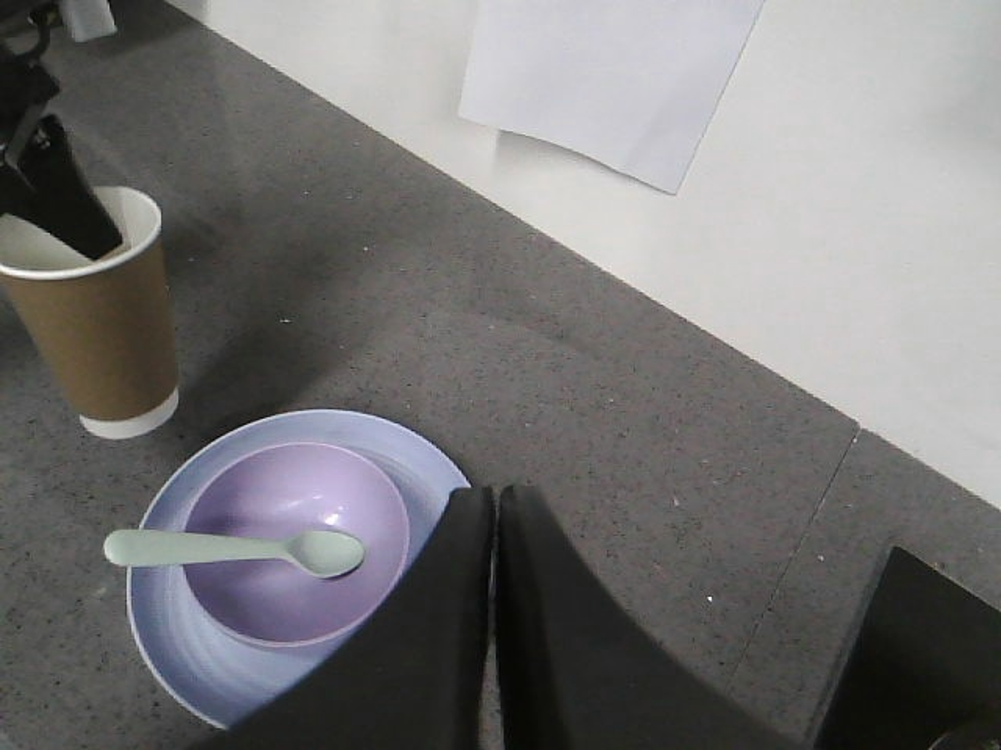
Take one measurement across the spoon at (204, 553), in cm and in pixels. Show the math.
Physical size ≈ 15.7 cm
Edges: (105, 553), (363, 553)
Size in the image = 363 − 105 = 258 px
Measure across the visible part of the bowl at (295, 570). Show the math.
Physical size ≈ 12.1 cm
Edges: (293, 646), (300, 443)
Size in the image = √((300 − 293)² + (646 − 443)²) = 203 px
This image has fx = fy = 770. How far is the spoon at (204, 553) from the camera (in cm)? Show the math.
Depth = focal length × physical size / size in the image = 770 × 15.7 / 258 = 46.9 cm
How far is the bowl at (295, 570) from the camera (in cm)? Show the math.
Depth = focal length × physical size / size in the image = 770 × 12.1 / 203 = 45.9 cm
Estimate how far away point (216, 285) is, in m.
0.644
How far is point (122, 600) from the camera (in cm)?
46.6
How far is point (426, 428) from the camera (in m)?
0.585
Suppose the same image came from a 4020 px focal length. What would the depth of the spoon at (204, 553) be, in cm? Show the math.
Depth = focal length × physical size / size in the image = 4020 × 15.7 / 258 = 244.6 cm
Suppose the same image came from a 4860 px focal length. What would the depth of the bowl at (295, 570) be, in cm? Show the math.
Depth = focal length × physical size / size in the image = 4860 × 12.1 / 203 = 289.7 cm
